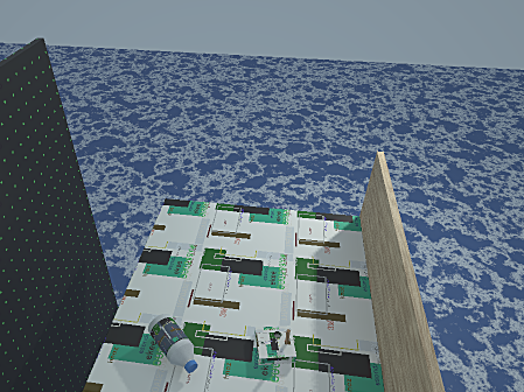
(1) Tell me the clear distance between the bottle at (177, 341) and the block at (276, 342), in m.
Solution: 0.149
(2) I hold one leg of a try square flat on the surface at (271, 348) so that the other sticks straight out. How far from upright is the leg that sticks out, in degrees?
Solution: 0
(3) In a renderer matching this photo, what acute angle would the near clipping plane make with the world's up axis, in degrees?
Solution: 37
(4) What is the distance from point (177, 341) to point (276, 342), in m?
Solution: 0.246
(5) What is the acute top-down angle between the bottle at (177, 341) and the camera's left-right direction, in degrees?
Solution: 50
